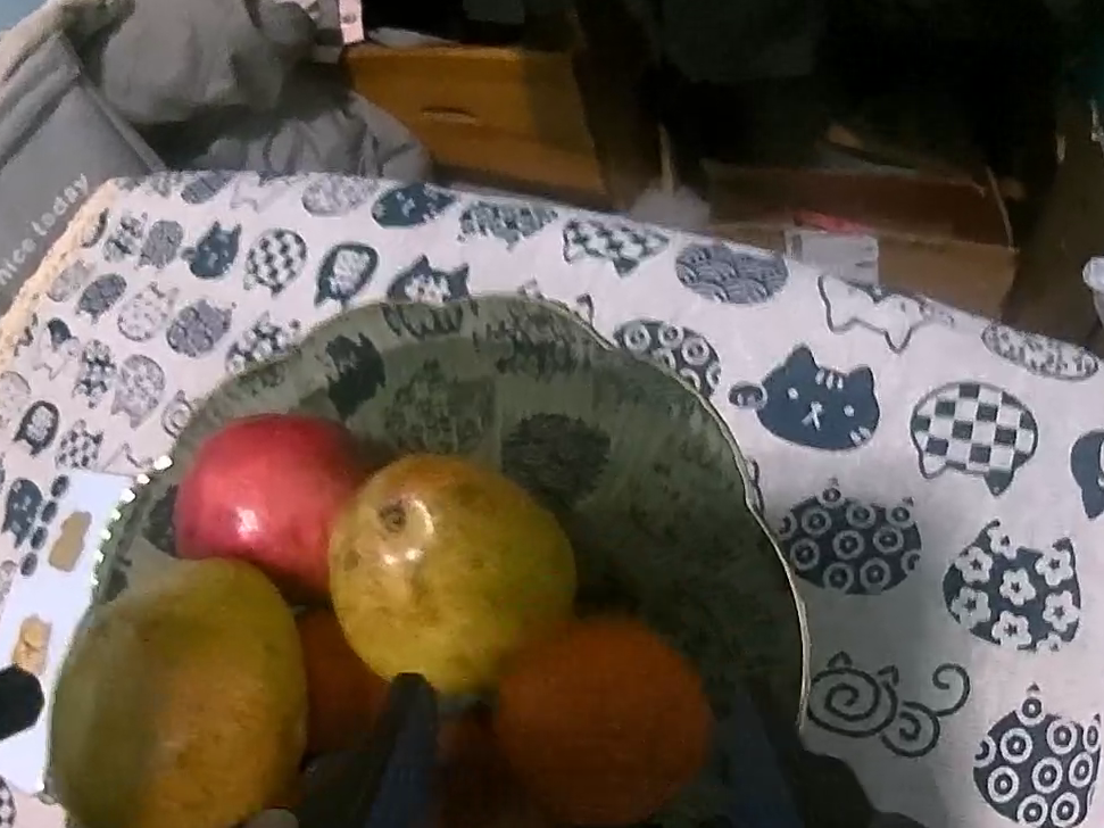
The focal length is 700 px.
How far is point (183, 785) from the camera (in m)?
0.127
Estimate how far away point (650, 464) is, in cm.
22.2
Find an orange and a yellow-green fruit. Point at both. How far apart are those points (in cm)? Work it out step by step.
Orange: pixel (605, 726), depth: about 15.5 cm
Yellow-green fruit: pixel (182, 685), depth: about 13.4 cm
Offset in the image plane: about 9.4 cm
Depth offset = 15.5 - 13.4 = 2.1 cm
Straight-line distance = sqrt(offset in the image plane^2 + depth offset^2) = sqrt(9.4^2 + 2.1^2) = 9.6 cm
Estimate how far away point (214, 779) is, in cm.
13.1
